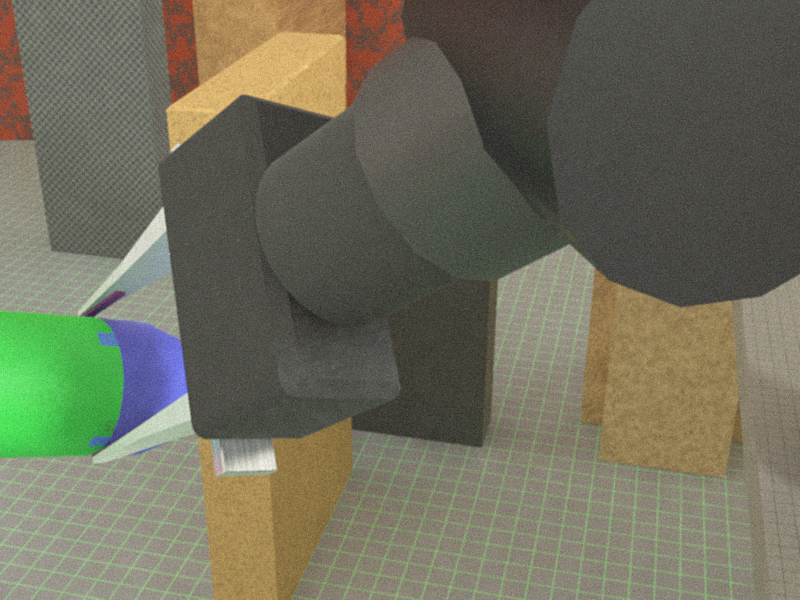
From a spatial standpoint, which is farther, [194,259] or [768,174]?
[194,259]

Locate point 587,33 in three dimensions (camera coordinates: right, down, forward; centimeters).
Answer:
(3.7, -5.2, 20.9)

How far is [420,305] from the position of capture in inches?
75.81

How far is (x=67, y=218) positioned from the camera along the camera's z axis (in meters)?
2.774

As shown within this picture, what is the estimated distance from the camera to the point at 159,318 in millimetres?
2499

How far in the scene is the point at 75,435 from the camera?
17.16 inches

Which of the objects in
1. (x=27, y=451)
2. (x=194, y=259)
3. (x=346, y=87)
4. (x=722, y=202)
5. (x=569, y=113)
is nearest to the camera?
(x=569, y=113)

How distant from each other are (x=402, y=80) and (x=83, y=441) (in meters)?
0.236

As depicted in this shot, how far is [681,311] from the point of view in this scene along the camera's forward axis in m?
1.825

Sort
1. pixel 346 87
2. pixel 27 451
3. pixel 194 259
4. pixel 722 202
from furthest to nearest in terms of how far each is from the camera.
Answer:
1. pixel 346 87
2. pixel 27 451
3. pixel 194 259
4. pixel 722 202

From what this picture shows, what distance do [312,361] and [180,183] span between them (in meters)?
0.090

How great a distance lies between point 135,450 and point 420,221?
0.207m

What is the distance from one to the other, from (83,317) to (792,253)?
1.015ft

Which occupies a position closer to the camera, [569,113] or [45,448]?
[569,113]

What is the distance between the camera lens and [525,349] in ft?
7.793

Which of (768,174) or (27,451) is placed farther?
(27,451)

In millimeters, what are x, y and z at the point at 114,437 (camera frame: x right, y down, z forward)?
(-120, 58, 449)

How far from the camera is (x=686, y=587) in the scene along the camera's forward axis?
1.695 metres

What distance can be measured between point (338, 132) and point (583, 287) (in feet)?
7.848

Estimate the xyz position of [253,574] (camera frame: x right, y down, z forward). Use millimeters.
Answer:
(-216, 405, 1575)

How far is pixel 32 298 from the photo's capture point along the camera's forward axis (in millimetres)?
2588

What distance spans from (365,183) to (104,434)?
205mm

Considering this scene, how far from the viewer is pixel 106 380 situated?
17.26 inches
